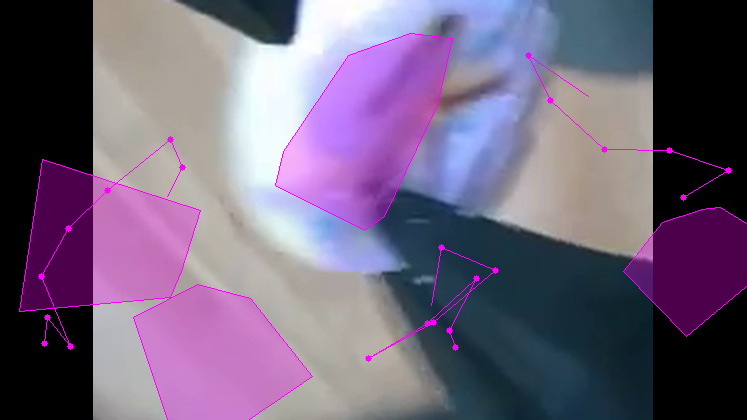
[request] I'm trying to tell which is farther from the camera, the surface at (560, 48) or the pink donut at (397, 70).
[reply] The surface at (560, 48)
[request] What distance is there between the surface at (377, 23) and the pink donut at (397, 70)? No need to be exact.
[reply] About 10 millimeters
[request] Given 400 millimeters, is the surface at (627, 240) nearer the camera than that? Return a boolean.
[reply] False
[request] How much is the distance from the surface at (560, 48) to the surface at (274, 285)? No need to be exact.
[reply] About 249 millimeters
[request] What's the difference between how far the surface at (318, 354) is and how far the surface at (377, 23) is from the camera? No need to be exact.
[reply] About 451 millimeters
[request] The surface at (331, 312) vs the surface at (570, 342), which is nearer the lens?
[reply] The surface at (570, 342)
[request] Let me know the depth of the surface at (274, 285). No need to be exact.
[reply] About 544 millimeters
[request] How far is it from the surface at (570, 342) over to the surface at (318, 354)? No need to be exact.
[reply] About 461 millimeters
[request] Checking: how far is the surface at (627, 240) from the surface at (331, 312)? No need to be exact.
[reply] About 205 millimeters
